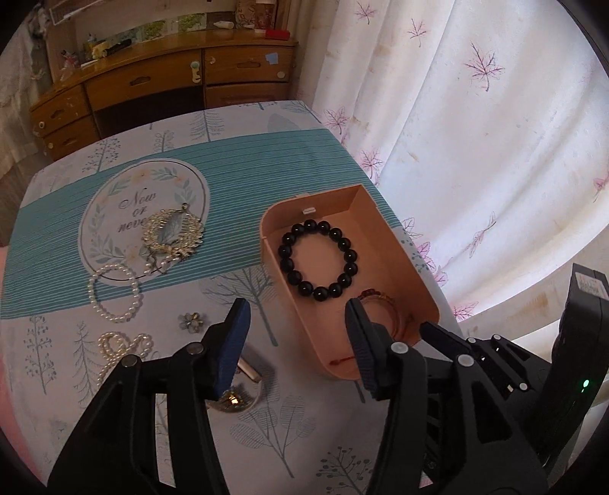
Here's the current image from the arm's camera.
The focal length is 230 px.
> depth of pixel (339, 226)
About 0.282 metres.
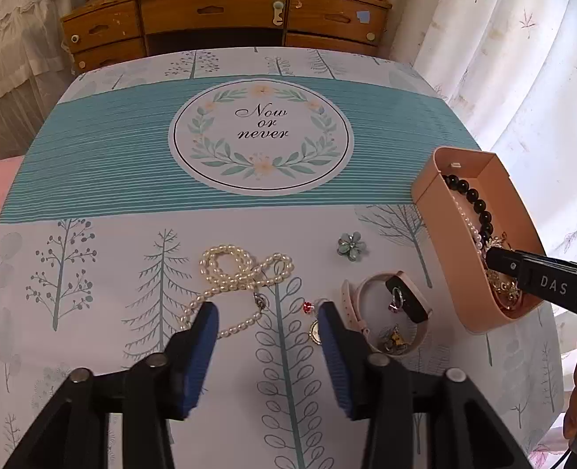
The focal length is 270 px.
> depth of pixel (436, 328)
About 0.190 metres.
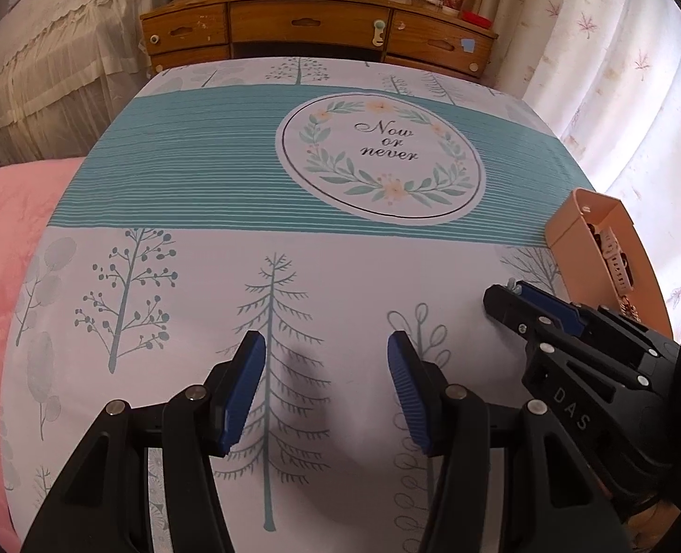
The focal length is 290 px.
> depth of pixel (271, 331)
About 0.154 metres.
